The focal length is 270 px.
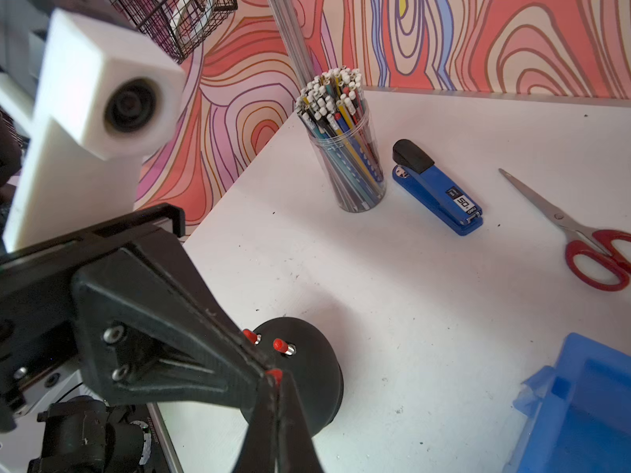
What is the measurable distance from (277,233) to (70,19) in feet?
1.46

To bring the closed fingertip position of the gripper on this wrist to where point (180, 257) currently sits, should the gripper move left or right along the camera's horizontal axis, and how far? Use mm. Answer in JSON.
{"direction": "left", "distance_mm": 52}

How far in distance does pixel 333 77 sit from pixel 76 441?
51.5 centimetres

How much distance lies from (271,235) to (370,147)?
0.761 feet

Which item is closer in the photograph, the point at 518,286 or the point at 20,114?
the point at 20,114

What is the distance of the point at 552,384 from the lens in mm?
200

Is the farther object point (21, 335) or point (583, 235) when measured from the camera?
point (583, 235)

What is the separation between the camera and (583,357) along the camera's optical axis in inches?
7.98

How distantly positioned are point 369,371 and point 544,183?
0.32m

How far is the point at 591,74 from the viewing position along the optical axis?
424 millimetres

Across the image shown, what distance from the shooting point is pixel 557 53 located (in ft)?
1.40

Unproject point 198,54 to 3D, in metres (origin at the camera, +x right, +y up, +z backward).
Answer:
(-0.242, 0.347, -0.512)

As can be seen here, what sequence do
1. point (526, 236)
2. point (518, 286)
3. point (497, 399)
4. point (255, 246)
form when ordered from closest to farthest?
point (497, 399) → point (518, 286) → point (526, 236) → point (255, 246)

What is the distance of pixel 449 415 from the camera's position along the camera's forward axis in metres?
0.29

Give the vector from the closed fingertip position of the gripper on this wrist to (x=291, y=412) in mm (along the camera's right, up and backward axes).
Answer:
(5, 5, 22)

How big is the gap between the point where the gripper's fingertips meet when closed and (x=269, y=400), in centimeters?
1.8

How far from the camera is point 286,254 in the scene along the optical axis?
1.541ft

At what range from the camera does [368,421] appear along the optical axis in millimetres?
311

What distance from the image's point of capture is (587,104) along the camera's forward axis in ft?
1.42

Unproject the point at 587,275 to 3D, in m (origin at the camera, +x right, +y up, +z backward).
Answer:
(0.284, -0.038, -0.323)

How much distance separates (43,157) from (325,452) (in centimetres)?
35.9

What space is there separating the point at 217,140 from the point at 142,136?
0.59 meters

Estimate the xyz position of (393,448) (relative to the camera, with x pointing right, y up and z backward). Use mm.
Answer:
(80, -208, -293)

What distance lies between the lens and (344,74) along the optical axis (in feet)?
1.09

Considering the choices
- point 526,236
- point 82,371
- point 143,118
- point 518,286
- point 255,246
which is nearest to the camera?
point 143,118

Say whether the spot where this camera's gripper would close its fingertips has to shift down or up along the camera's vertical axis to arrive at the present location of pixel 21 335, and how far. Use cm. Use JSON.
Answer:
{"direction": "up", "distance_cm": 1.8}
